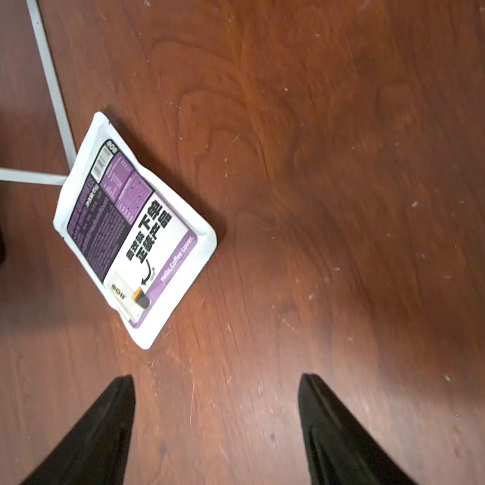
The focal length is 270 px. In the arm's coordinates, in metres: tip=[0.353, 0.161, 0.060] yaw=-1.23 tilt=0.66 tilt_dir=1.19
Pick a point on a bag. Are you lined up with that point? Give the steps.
Bag: at (140, 239)
Where the gripper would land if lowered vertically: (269, 341)
Offset right in the picture ~ -0.080 m
Offset up in the picture ~ 0.045 m
Picture right, in the arm's axes = (cos(yaw), sin(yaw)) = (cos(-1.23), sin(-1.23)) = (0.334, -0.942)
Picture up, in the arm's axes = (-sin(yaw), cos(yaw)) = (0.942, 0.334)
Move = offset right * picture right + offset up * picture up = -0.080 * (0.334, -0.942) + 0.045 * (0.942, 0.334) = (0.016, 0.090) m
Goal = tip + move = (0.353, 0.161) + (0.016, 0.090) = (0.369, 0.251) m
Length of the move = sqrt(0.016**2 + 0.090**2) = 0.091 m
Lined up (within 0.02 m)? 0.091 >= 0.02, so no
